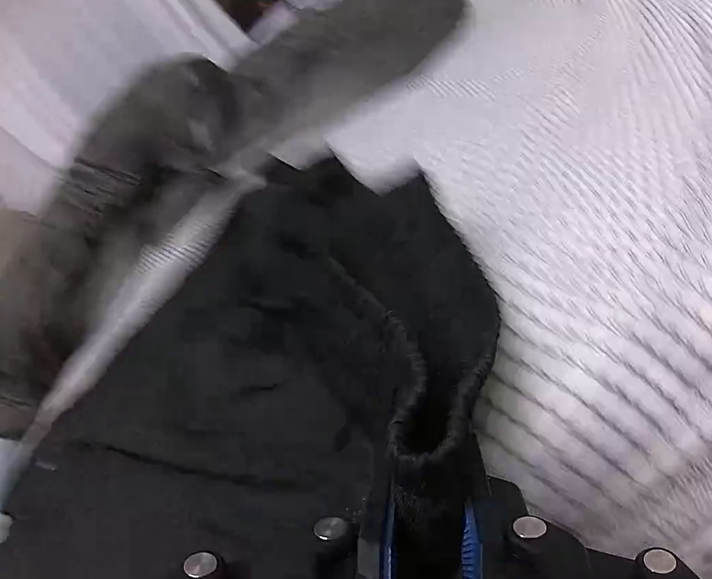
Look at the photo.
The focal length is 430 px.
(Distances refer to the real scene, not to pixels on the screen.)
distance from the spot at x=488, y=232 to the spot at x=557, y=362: 88 mm
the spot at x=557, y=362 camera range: 139 mm
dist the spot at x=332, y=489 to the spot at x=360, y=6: 1043 mm
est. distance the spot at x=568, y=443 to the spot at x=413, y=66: 525 mm
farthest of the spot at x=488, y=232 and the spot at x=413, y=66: The spot at x=413, y=66
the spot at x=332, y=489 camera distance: 162 mm
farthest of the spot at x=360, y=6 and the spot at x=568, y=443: The spot at x=360, y=6
